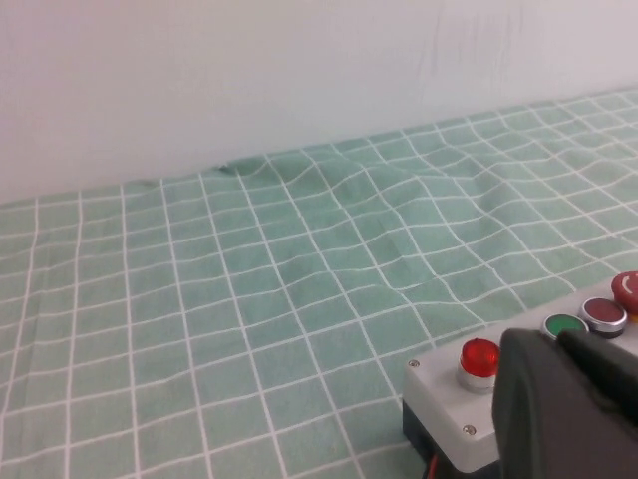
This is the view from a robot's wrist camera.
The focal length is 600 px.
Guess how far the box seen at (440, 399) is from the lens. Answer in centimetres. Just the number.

36.6

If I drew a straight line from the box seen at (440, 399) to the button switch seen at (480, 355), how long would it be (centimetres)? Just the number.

3.6

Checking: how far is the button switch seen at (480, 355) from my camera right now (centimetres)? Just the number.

36.7

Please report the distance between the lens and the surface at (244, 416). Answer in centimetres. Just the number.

44.8

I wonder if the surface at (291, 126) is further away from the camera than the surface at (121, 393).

Yes

